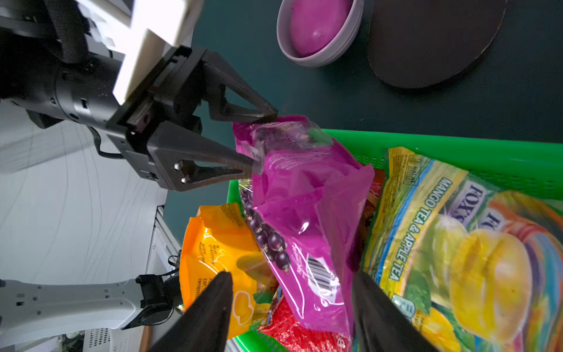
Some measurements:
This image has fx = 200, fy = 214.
Give the horizontal offset in the image from the fingertips to the magenta ball seen at (316,27). Reply in plain English.
It comes to 3.5 cm right.
Looking at the image, how far left or right of the fingertips is the grey bowl seen at (347,39)? Reply in plain English.
It's 7.4 cm right.
Approach-axis distance from fingertips to the magenta ball seen at (316,27), please. Reply in plain English.
23.2 cm or so.
Operator check: the green bag seen at (441,243) left or right of TCP? Reply in plain English.
That's right.
how much further does the gripper need to advance to be level with the green bag seen at (441,243)
Reply in plain English.
3.6 cm in the pointing direction.
how far is the grey bowl seen at (347,39) in front of gripper along the direction its pointing
Reply in plain English.
It's 22.7 cm.
